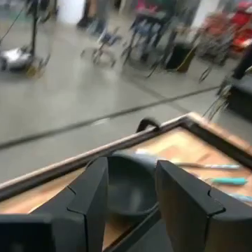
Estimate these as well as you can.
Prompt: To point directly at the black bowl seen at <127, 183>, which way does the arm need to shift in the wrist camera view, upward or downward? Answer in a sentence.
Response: Move the hand down.

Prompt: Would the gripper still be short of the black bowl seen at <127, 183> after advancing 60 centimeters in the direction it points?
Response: No

